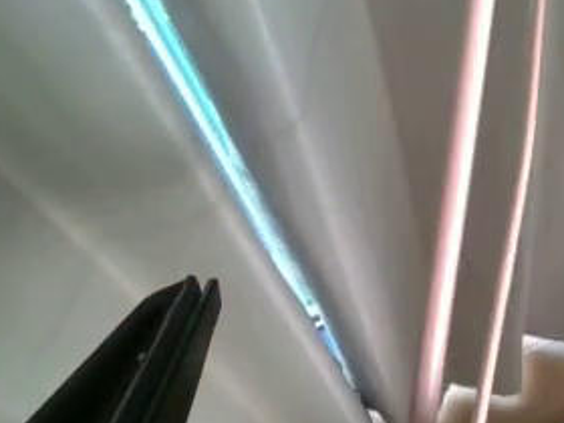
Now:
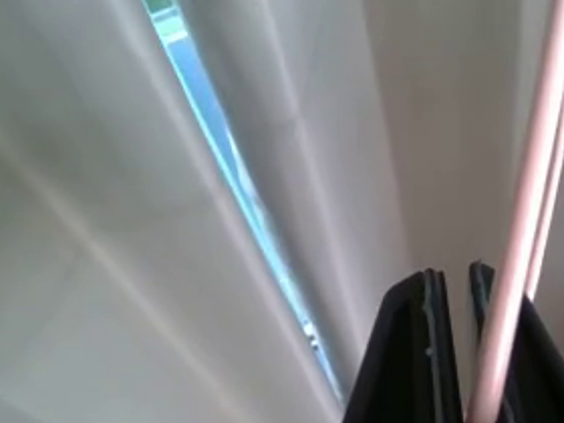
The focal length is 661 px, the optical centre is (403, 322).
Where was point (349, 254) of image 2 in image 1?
[352, 230]
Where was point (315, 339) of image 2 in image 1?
[320, 321]
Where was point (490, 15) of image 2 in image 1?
out of view
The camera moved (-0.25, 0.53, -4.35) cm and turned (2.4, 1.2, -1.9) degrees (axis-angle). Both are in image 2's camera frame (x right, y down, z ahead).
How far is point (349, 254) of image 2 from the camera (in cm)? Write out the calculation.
Same point in image 1: (352, 230)
Lens distortion: small
Without the rotation = (352, 230) rotated by (-2.4, -1.2, 1.9) degrees = (341, 256)
Shift in x = 341 - 349 = -8 px, too small to triangulate
Estimated depth ~ 56.0 cm
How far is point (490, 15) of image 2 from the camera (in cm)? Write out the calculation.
Same point in image 1: out of view, so can't triangulate
Estimated depth ~ 43.2 cm
